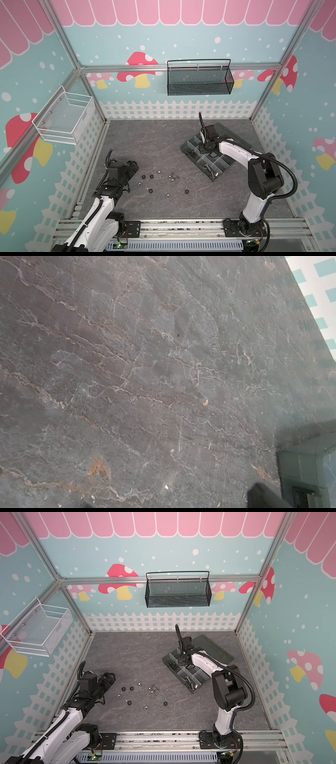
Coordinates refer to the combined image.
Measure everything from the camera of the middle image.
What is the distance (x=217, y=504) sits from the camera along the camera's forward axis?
306mm

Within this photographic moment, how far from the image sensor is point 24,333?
15.8cm

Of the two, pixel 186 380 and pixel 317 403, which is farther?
pixel 317 403

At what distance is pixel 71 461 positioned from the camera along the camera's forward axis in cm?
18.2

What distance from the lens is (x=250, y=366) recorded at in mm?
380

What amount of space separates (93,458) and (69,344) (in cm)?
7.7

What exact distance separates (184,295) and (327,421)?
16.63 inches

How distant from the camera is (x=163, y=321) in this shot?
260 mm

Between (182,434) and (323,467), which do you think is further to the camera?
(323,467)

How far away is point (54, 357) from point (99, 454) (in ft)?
0.240

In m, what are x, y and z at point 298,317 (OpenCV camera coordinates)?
(0.218, -0.109, 0.526)

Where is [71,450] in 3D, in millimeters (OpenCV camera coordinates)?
(-65, 43, 182)

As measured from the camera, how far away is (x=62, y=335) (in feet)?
0.587

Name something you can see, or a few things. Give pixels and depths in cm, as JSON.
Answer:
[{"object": "table", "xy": [6, 277], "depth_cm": 14.9}]

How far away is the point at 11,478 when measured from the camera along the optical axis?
0.152 meters

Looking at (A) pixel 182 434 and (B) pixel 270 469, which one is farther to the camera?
(B) pixel 270 469

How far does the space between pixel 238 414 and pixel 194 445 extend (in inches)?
3.41

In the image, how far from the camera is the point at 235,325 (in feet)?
1.180
